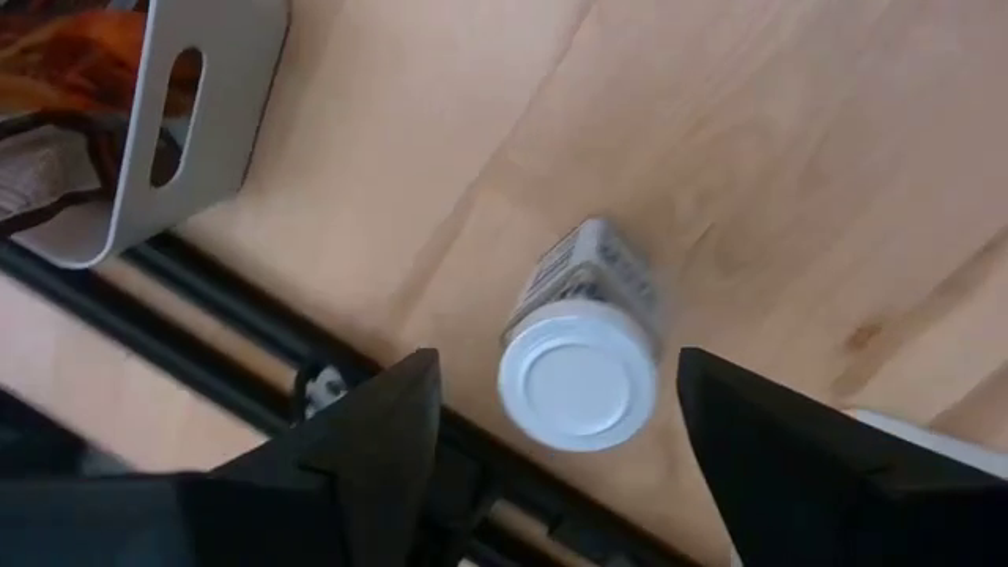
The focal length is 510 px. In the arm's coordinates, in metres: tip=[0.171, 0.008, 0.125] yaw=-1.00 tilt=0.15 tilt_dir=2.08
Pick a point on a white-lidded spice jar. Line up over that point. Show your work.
White-lidded spice jar: at (583, 333)
Spot straight below the gripper: (564, 307)
Error right in the picture: about 0.006 m
Error up in the picture: about -0.006 m
Picture right, in the arm's axes = (cos(yaw), sin(yaw)) = (cos(-1.00), sin(-1.00)) = (0.540, -0.841)
Picture up, in the arm's axes = (-sin(yaw), cos(yaw)) = (0.841, 0.540)
Move = error right * picture right + error up * picture up = 0.006 * (0.540, -0.841) + (-0.006) * (0.841, 0.540) = (-0.002, -0.008) m
Goal = tip + move = (0.171, 0.008) + (-0.002, -0.008) = (0.169, 0.000) m
Length of the move = sqrt((-0.002)^2 + (-0.008)^2) = 0.008 m
Already lined up (within 0.02 m)? 0.008 < 0.02, so yes
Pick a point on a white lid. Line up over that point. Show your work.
White lid: at (578, 372)
Spot straight below the gripper: (564, 307)
Error right in the picture: about 0.004 m
Error up in the picture: about -0.017 m
Picture right, in the arm's axes = (cos(yaw), sin(yaw)) = (cos(-1.00), sin(-1.00)) = (0.540, -0.841)
Picture up, in the arm's axes = (-sin(yaw), cos(yaw)) = (0.841, 0.540)
Move = error right * picture right + error up * picture up = 0.004 * (0.540, -0.841) + (-0.017) * (0.841, 0.540) = (-0.012, -0.013) m
Goal = tip + move = (0.171, 0.008) + (-0.012, -0.013) = (0.159, -0.005) m
Length of the move = sqrt((-0.012)^2 + (-0.013)^2) = 0.018 m
Already lined up (within 0.02 m)? 0.018 < 0.02, so yes
